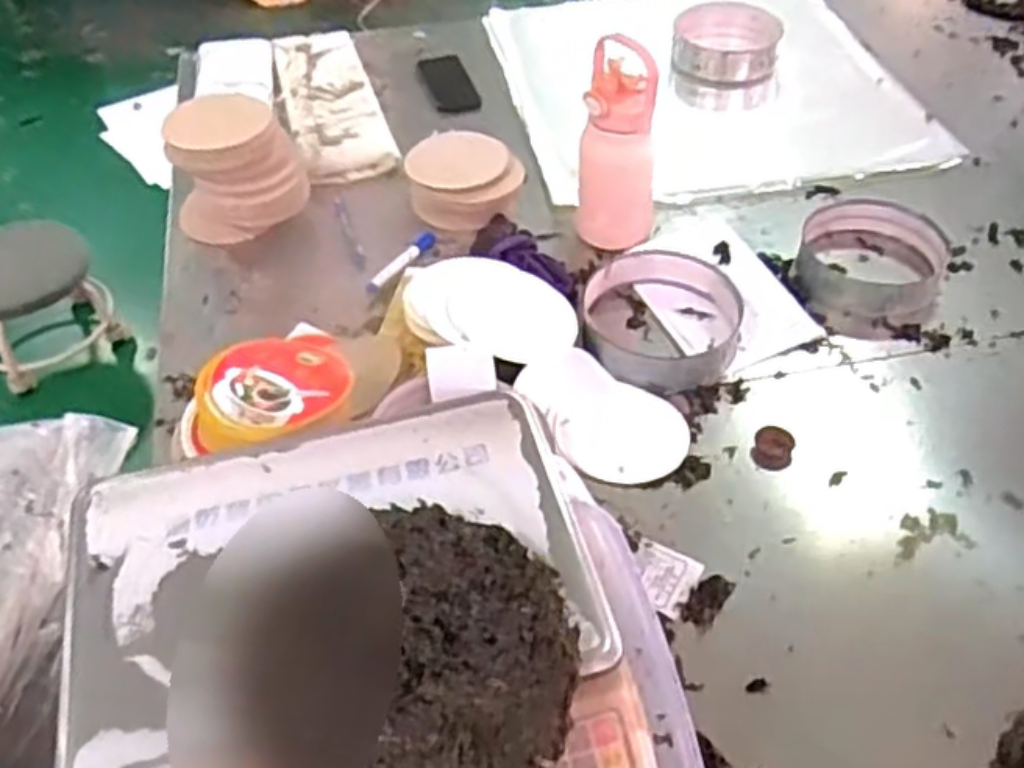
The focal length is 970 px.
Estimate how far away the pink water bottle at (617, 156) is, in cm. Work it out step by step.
Edges: (621, 33), (613, 252)
Physical span parallel to the image plane: about 27.1 cm
Span in pixels = sqrt((621 - 613)^2 + (252 - 33)^2) = 219 px
Depth = focal length * physical span / span in pixels = 970 * 27.1 / 219 = 120.0 cm
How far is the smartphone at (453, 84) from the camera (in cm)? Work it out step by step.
Edges: (436, 56), (464, 113)
Physical span parallel to the image plane: about 10.3 cm
Span in pixels = sqrt((464 - 436)^2 + (113 - 56)^2) = 64 px
Depth = focal length * physical span / span in pixels = 970 * 10.3 / 64 = 156.1 cm
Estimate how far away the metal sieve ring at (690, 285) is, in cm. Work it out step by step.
Edges: (580, 318), (743, 318)
Physical span parallel to the image plane: about 19.2 cm
Span in pixels = 743 - 580 = 163 px
Depth = focal length * physical span / span in pixels = 970 * 19.2 / 163 = 114.3 cm
